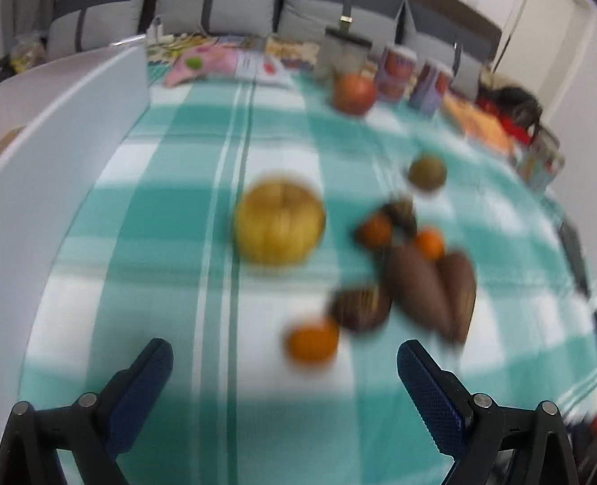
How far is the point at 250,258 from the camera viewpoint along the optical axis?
0.182 meters

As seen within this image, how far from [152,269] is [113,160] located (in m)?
0.155

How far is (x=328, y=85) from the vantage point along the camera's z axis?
0.434m

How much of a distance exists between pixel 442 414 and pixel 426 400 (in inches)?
0.48

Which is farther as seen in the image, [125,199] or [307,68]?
[307,68]

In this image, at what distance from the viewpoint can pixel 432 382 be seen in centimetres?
7.6

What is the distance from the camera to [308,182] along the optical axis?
0.265 meters

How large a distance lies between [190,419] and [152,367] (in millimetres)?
72

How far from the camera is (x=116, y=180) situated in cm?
22.2

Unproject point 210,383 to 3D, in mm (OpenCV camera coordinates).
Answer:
(-52, 84, 143)

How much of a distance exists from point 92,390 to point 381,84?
577 millimetres

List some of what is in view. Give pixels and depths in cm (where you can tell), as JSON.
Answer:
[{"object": "dark brown chestnut-like fruit", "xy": [360, 308], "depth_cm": 17.2}, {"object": "yellow pear", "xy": [279, 222], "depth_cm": 16.5}, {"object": "white board", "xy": [33, 191]}]

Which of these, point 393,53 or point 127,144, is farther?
point 393,53

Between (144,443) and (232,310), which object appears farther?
(232,310)

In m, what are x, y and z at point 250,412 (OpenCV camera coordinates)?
(-0.027, 0.099, 0.138)

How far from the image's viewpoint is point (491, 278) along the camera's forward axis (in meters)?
0.249

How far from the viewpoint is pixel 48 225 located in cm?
14.7

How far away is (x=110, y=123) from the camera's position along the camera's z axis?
0.726 feet
